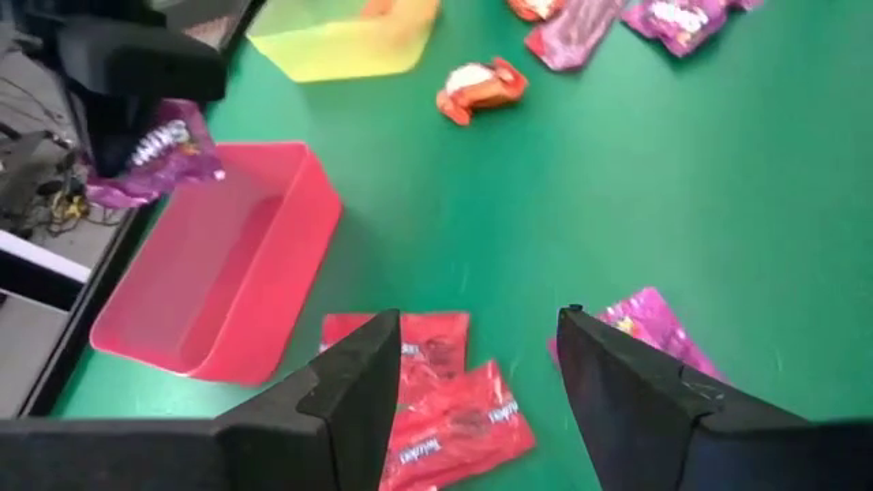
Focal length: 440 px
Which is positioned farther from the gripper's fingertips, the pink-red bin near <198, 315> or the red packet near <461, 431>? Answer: pink-red bin
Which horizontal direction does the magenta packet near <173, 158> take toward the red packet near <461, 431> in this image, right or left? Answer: right
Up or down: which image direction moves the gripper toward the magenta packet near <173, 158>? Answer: up
